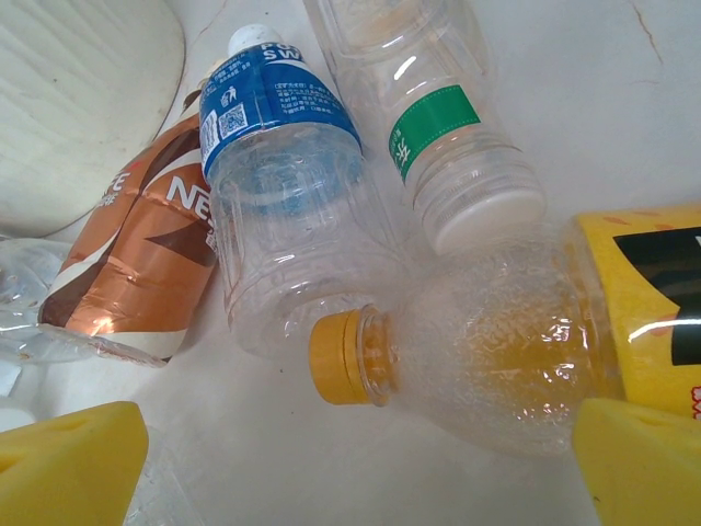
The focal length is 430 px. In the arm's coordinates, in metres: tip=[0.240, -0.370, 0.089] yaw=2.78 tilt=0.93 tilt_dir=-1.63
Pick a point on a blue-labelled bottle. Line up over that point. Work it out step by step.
Blue-labelled bottle: at (308, 247)
Where the gripper would land: (432, 434)
Error right in the image ≈ -0.030 m
Error up in the image ≈ 0.061 m
Image right, in the arm's axes = (cos(yaw), sin(yaw)) = (cos(2.78), sin(2.78)) = (-0.935, 0.354)
Image up, in the arm's axes = (-sin(yaw), cos(yaw)) = (-0.354, -0.935)
Move = error right × image right + error up × image up = -0.030 × (-0.935, 0.354) + 0.061 × (-0.354, -0.935) = (0.006, -0.068) m
Goal = tip + move = (0.240, -0.370) + (0.006, -0.068) = (0.246, -0.438) m
Length of the move = √(0.006² + (-0.068)²) = 0.068 m
Already lined up (within 0.02 m)? 0.068 ≥ 0.02, so no
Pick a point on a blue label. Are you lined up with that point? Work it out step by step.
Blue label: at (264, 88)
Where the gripper would land: (432, 434)
Error right in the image ≈ -0.041 m
Error up in the image ≈ 0.123 m
Image right, in the arm's axes = (cos(yaw), sin(yaw)) = (cos(2.78), sin(2.78)) = (-0.935, 0.354)
Image up, in the arm's axes = (-sin(yaw), cos(yaw)) = (-0.354, -0.935)
Move = error right × image right + error up × image up = -0.041 × (-0.935, 0.354) + 0.123 × (-0.354, -0.935) = (-0.005, -0.130) m
Goal = tip + move = (0.240, -0.370) + (-0.005, -0.130) = (0.235, -0.500) m
Length of the move = √((-0.005)² + (-0.130)²) = 0.130 m
Lined up (within 0.02 m)? 0.130 ≥ 0.02, so no
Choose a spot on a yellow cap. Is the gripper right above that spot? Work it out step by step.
Yellow cap: at (334, 366)
Where the gripper would land: (432, 434)
Error right in the image ≈ -0.017 m
Error up in the image ≈ 0.018 m
Image right, in the arm's axes = (cos(yaw), sin(yaw)) = (cos(2.78), sin(2.78)) = (-0.935, 0.354)
Image up, in the arm's axes = (-sin(yaw), cos(yaw)) = (-0.354, -0.935)
Move = error right × image right + error up × image up = -0.017 × (-0.935, 0.354) + 0.018 × (-0.354, -0.935) = (0.010, -0.023) m
Goal = tip + move = (0.240, -0.370) + (0.010, -0.023) = (0.250, -0.393) m
Length of the move = √(0.010² + (-0.023)²) = 0.025 m
Lined up (within 0.02 m)? 0.025 ≥ 0.02, so no
